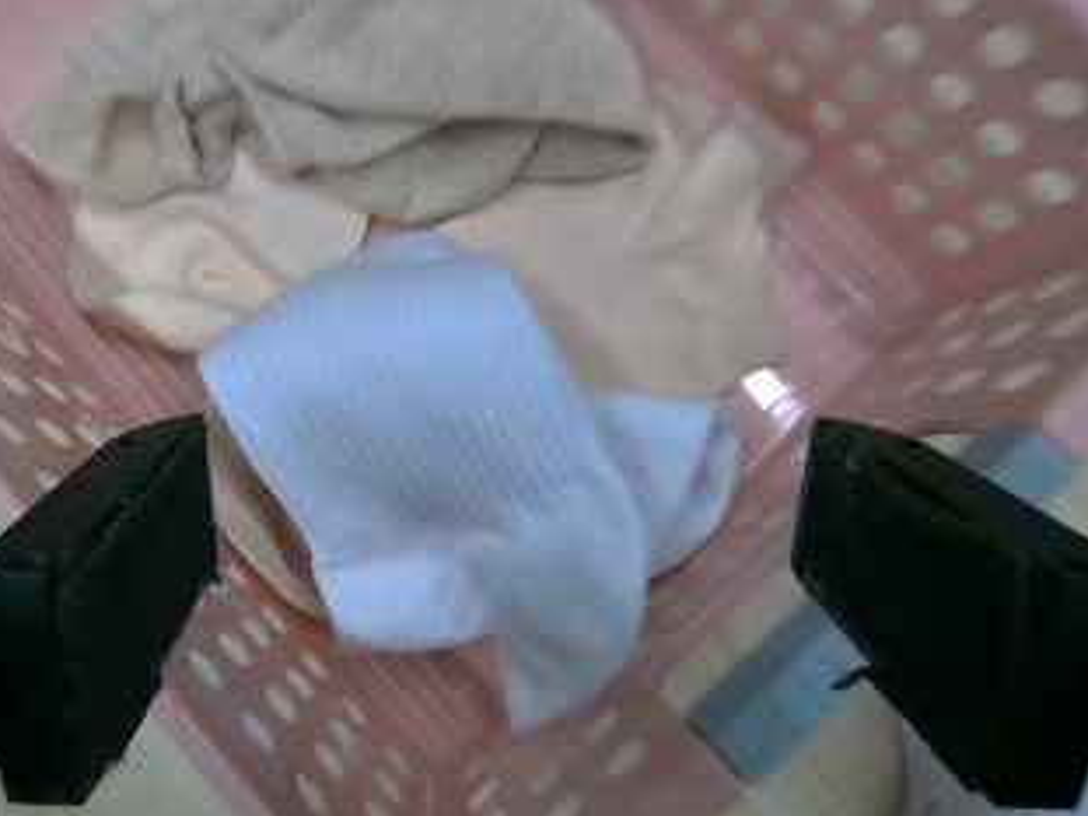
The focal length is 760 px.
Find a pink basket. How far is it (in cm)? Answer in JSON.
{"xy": [977, 236], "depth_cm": 18.7}
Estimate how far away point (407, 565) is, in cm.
17.8
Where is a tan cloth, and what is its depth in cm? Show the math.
Pixel: (421, 92)
Edge pixels: (40, 105), (645, 105)
Span in pixels = 645 - 40 = 605 px
Actual span ≈ 16.5 cm
Depth = focal length · actual span / span in pixels = 760 · 16.5 / 605 = 20.7 cm
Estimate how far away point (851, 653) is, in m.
0.126
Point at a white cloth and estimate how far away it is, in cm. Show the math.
Pixel: (449, 471)
Edge pixels: (229, 333), (642, 596)
Span in pixels = √((642 - 229)² + (596 - 333)²) = 490 px
Actual span ≈ 10.4 cm
Depth = focal length · actual span / span in pixels = 760 · 10.4 / 490 = 16.1 cm
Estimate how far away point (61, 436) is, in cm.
16.5
